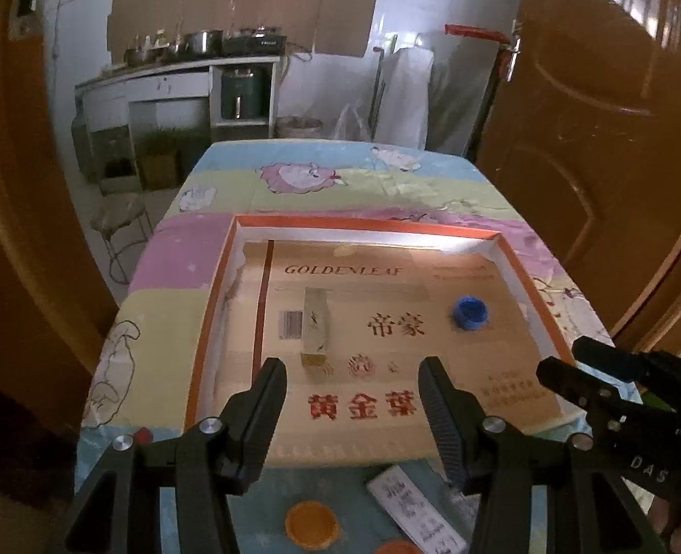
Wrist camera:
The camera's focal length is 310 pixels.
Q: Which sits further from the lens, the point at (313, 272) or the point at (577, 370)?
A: point at (313, 272)
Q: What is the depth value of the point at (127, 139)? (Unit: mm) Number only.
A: 1387
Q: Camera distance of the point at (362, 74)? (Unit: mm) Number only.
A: 1718
